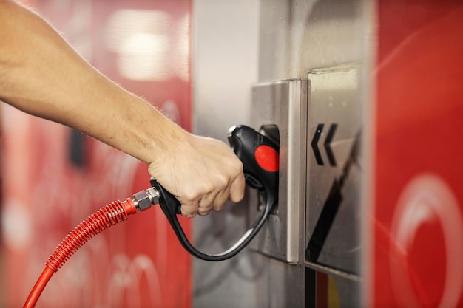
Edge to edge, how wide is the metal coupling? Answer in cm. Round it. Around 2cm across.
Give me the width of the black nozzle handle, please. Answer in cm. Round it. Probably around 14cm.
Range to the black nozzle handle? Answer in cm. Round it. Somewhere near 110cm.
